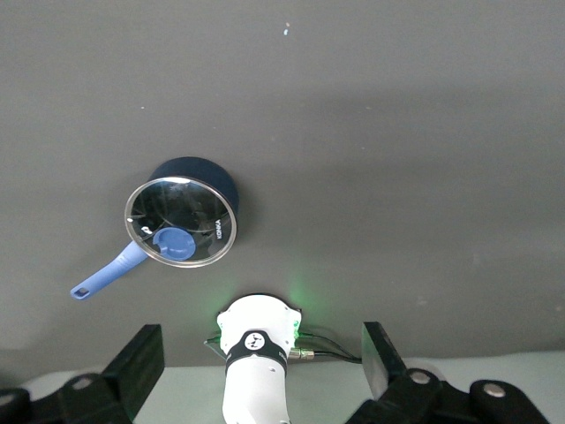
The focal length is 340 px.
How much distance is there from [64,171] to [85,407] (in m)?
0.59

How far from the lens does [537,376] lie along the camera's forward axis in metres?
0.83

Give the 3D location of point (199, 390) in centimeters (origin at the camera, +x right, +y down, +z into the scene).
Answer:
(-21.3, 43.6, 84.6)

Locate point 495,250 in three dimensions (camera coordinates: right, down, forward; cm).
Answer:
(42.2, 7.0, 68.2)

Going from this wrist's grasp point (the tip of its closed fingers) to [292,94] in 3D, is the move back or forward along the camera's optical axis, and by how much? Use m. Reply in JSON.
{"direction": "forward", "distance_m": 0.345}

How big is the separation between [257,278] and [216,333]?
20.4 cm

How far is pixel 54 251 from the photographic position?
0.66m

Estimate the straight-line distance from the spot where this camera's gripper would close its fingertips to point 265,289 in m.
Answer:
0.57

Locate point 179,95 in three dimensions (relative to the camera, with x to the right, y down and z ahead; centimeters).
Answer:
(-15.7, -17.8, 50.7)

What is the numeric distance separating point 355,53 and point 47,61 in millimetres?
434

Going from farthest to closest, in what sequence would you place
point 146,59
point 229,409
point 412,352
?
point 412,352 → point 229,409 → point 146,59

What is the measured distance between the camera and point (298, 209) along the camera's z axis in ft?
2.04

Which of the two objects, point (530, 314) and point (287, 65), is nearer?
point (287, 65)

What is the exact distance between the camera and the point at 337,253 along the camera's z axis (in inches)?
26.72

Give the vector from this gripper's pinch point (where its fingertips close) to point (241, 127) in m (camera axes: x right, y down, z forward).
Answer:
(-0.059, -0.200, 0.372)

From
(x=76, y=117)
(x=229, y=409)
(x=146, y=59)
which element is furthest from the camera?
(x=229, y=409)

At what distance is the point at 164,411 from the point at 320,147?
72.5 cm

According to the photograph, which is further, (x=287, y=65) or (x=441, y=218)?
(x=441, y=218)

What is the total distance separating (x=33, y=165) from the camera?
56.3 cm

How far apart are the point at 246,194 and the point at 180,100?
0.613 ft

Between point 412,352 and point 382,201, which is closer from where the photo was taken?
point 382,201

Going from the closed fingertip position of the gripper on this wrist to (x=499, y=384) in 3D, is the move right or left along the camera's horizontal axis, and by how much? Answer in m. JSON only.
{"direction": "right", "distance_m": 0.072}

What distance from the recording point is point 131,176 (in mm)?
578

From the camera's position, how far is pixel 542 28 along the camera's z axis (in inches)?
18.34

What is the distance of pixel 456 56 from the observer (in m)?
0.48

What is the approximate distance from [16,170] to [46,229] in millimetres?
121

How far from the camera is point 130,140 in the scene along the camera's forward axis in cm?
54.3
